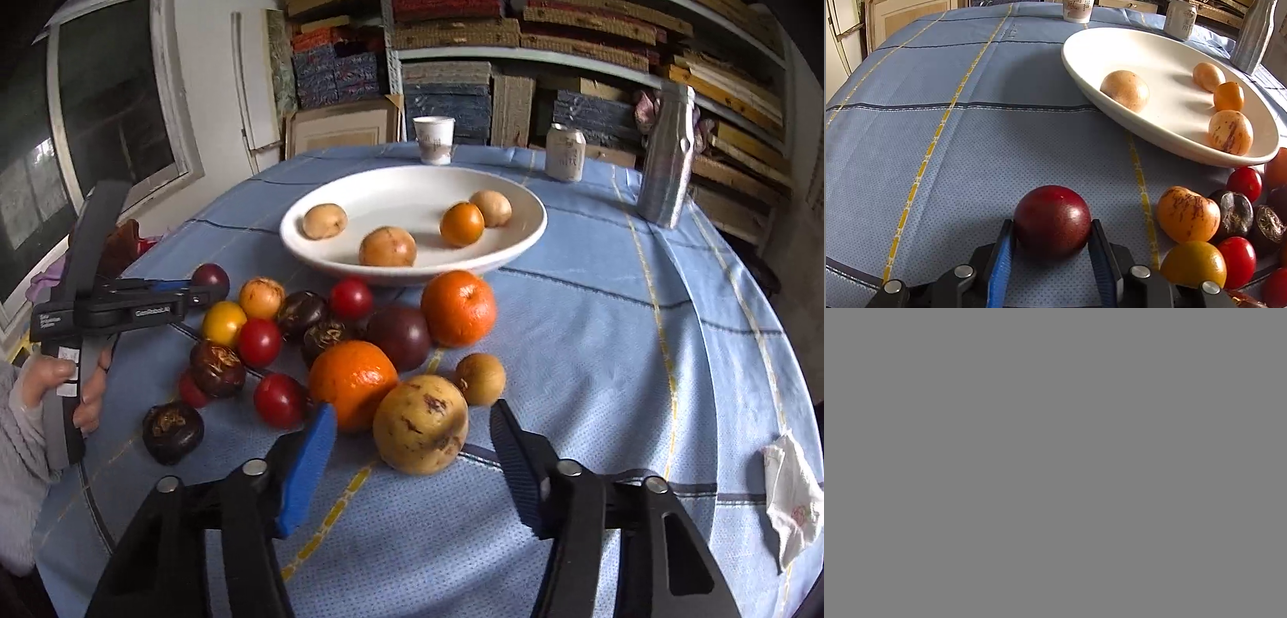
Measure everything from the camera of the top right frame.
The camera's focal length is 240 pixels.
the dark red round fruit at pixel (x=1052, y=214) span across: 3.6 centimeters
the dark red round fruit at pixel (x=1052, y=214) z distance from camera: 10.3 centimeters
